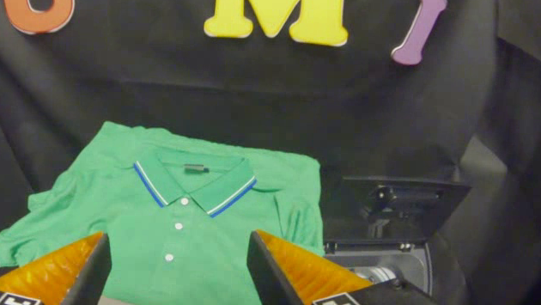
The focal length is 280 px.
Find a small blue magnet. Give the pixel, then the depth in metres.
Small blue magnet not visible.
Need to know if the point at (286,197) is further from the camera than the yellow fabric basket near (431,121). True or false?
No yellow fabric basket in this image.
